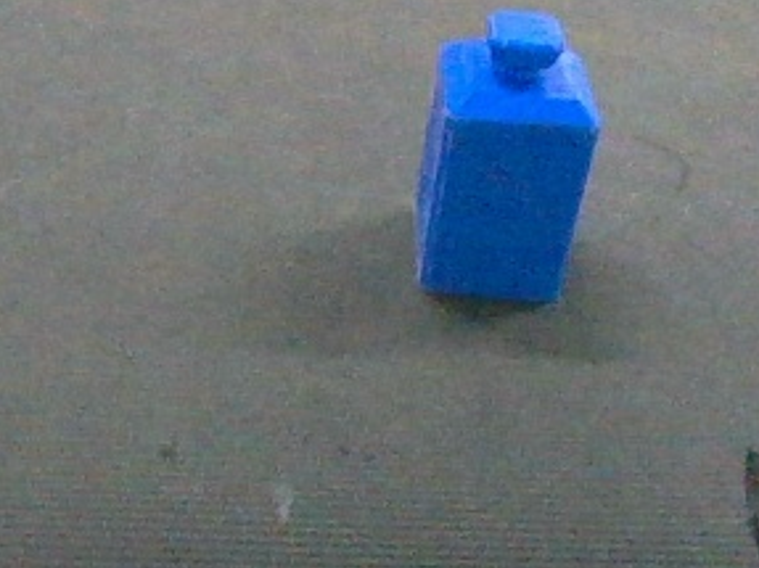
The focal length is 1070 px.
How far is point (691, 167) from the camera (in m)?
0.423
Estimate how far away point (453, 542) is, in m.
0.276
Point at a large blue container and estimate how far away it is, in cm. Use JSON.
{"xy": [511, 133], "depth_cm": 31.4}
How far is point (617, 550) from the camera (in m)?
0.276
